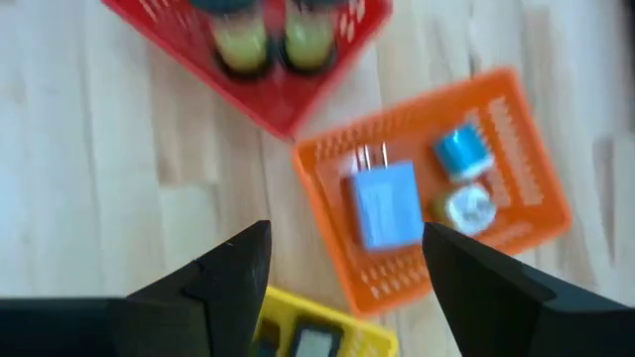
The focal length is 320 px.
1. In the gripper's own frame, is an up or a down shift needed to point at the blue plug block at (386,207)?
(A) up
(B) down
(B) down
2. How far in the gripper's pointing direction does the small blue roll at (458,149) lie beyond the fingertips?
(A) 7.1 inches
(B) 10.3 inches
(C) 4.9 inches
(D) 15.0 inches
(C) 4.9 inches
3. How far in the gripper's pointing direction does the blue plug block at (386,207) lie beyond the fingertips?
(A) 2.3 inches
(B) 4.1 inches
(B) 4.1 inches
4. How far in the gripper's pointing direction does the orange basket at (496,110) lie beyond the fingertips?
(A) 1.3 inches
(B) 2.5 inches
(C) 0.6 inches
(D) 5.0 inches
(D) 5.0 inches
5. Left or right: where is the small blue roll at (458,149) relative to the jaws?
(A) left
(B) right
(B) right
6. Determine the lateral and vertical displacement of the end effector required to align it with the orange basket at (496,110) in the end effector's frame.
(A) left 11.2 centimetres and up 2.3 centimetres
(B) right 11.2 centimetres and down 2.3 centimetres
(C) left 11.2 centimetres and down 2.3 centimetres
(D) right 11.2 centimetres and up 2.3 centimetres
(D) right 11.2 centimetres and up 2.3 centimetres
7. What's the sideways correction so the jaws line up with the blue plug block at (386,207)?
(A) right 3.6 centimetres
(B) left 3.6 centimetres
(A) right 3.6 centimetres
